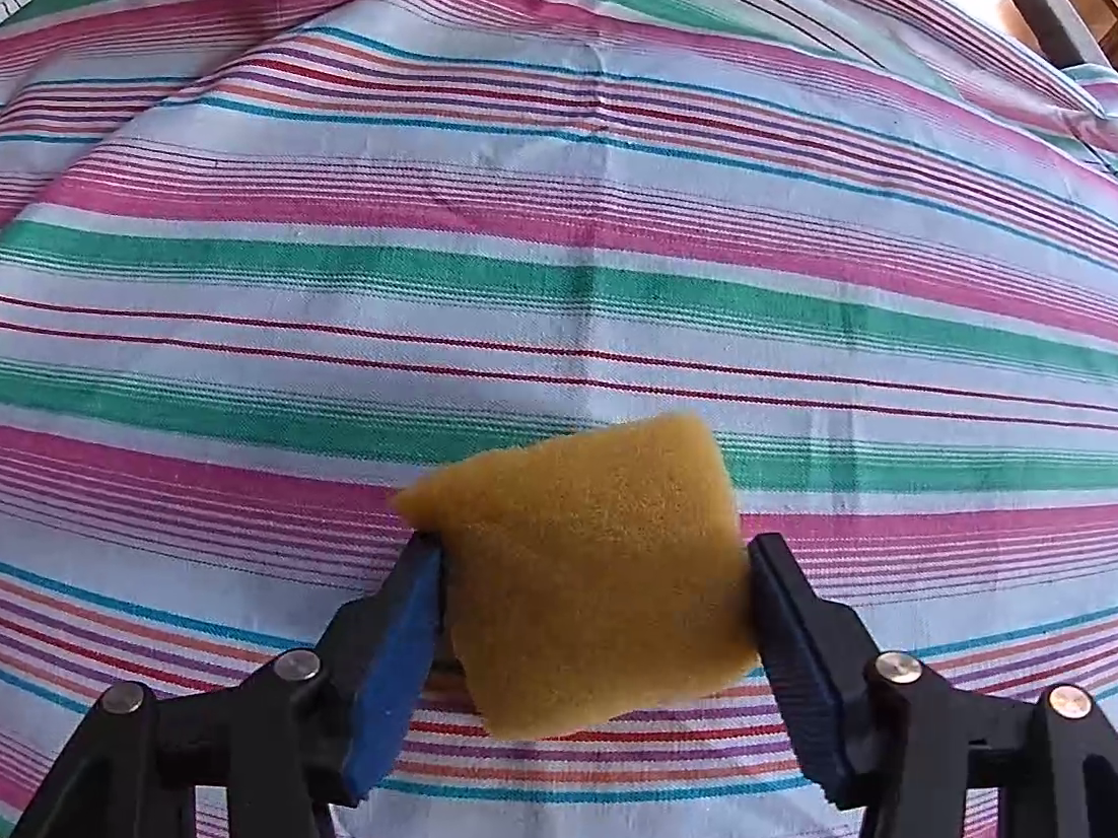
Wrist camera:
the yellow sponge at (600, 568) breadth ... 5.5cm
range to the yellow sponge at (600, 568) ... 10.3cm
